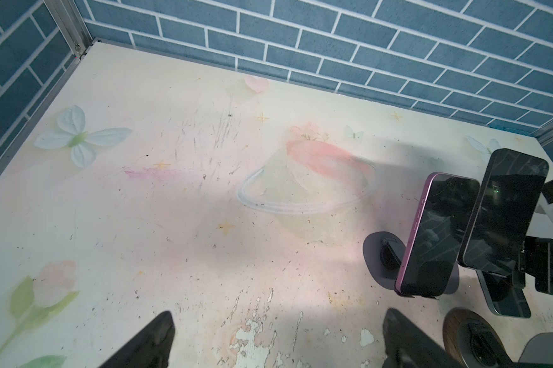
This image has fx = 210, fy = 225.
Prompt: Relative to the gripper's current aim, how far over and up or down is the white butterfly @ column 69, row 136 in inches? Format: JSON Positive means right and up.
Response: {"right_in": -12.2, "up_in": 0.8}

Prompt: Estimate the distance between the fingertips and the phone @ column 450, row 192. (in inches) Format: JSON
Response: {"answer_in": 10.3}

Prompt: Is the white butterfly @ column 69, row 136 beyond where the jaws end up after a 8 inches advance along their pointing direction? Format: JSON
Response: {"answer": true}

